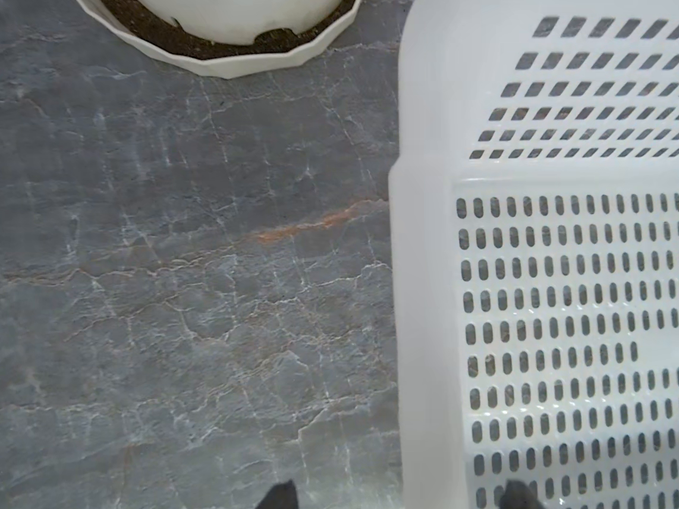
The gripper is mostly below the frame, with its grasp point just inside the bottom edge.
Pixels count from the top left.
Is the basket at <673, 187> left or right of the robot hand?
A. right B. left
A
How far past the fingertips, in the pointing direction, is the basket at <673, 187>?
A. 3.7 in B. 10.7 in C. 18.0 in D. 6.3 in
D
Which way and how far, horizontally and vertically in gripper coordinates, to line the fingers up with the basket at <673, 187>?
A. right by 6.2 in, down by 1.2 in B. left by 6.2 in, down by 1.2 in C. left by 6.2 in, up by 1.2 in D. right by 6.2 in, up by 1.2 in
D
